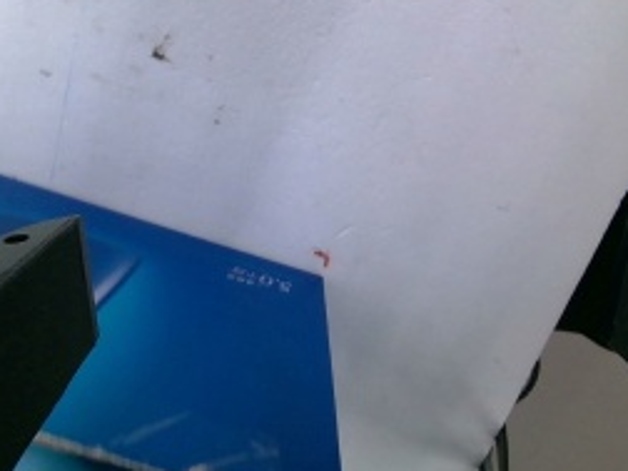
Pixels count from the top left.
| depth of the spot at pixel 619,449 | 1223 mm |
| depth reading for the spot at pixel 245,78 | 271 mm |
| the white sheet located at 332,76 z distance from camera | 272 mm |
| depth to the spot at pixel 547,8 | 265 mm |
| sensor-to-spot at pixel 591,412 distance | 1185 mm |
| camera range to the spot at pixel 282,185 | 290 mm |
| measured depth of the spot at pixel 392,203 | 295 mm |
| the spot at pixel 267,252 depth (from camera) | 302 mm |
